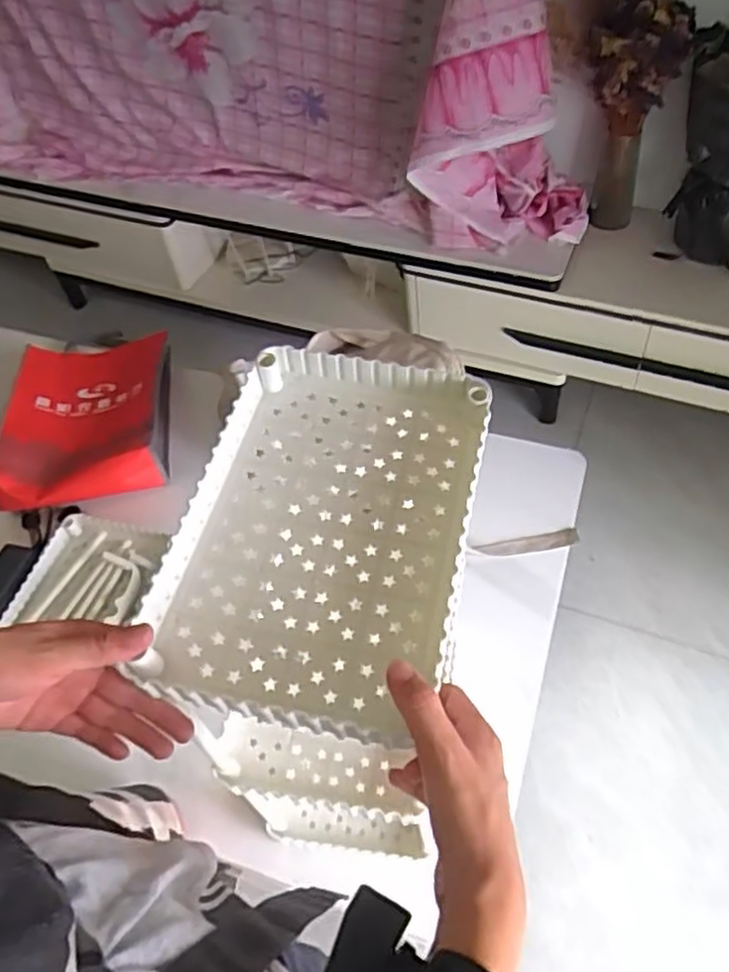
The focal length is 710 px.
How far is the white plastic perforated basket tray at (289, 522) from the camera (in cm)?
51.5
